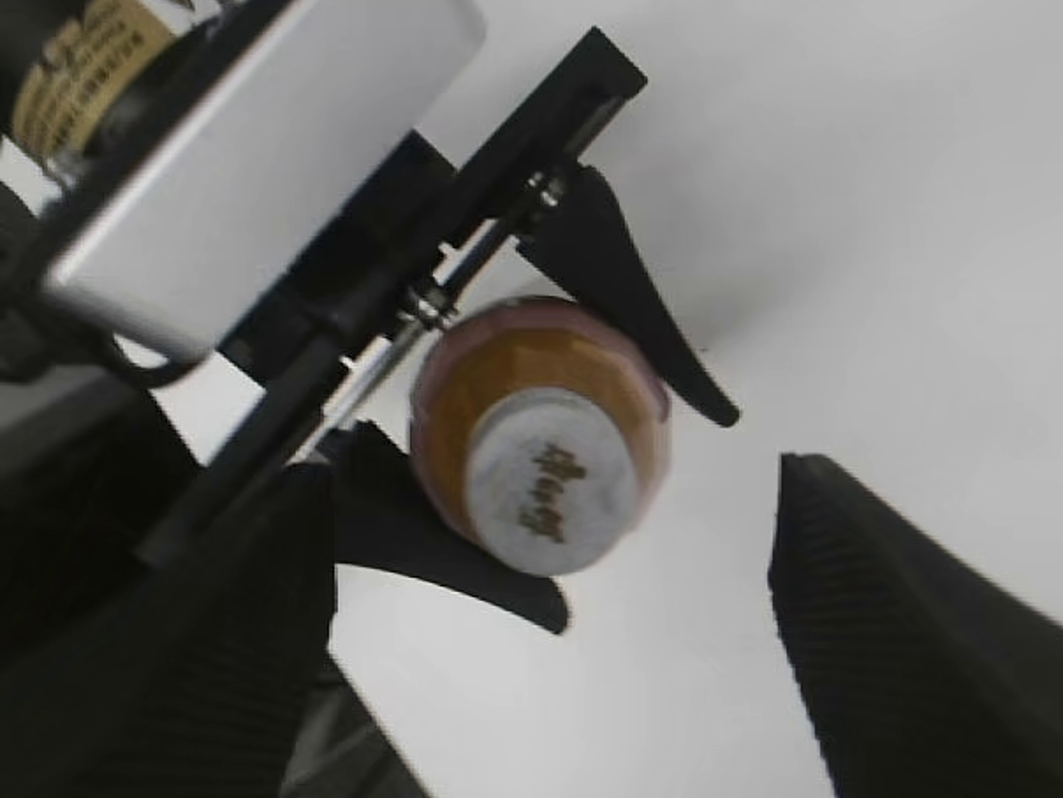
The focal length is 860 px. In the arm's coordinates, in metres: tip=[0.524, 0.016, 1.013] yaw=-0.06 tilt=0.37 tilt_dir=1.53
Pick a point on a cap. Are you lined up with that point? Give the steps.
Cap: pixel (546, 481)
Spot straight below the gripper: (557, 488)
Error right in the image ~ -0.002 m
Error up in the image ~ 0.001 m
Image right, in the arm's axes = (cos(yaw), sin(yaw)) = (cos(-0.06), sin(-0.06)) = (0.998, -0.060)
Image up, in the arm's axes = (-sin(yaw), cos(yaw)) = (0.060, 0.998)
Move = error right * image right + error up * image up = -0.002 * (0.998, -0.060) + 0.001 * (0.060, 0.998) = (-0.002, 0.001) m
Goal = tip + move = (0.524, 0.016) + (-0.002, 0.001) = (0.522, 0.017) m
Distance to move = sqrt((-0.002)**2 + 0.001**2) = 0.002 m
Lined up (within 0.02 m)? 0.002 < 0.02, so yes
